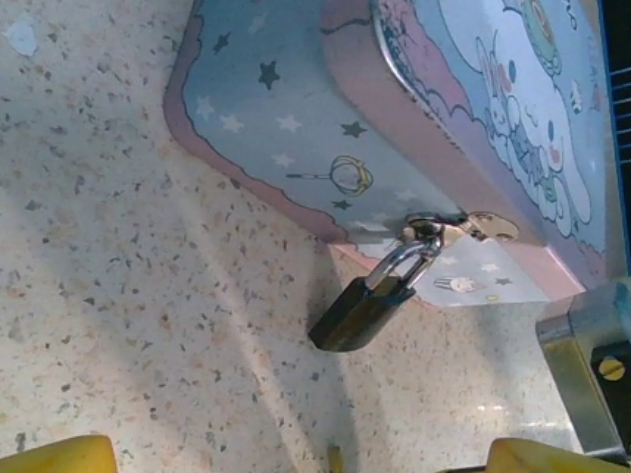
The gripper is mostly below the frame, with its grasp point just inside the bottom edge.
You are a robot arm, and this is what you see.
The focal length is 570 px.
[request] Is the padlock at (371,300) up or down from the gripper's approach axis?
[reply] down
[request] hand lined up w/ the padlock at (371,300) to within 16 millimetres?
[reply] nope
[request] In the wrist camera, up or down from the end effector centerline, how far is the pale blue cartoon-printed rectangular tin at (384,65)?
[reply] up by 55 millimetres
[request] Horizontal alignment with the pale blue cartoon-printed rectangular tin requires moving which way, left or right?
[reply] right
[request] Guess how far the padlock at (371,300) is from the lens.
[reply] 190 millimetres
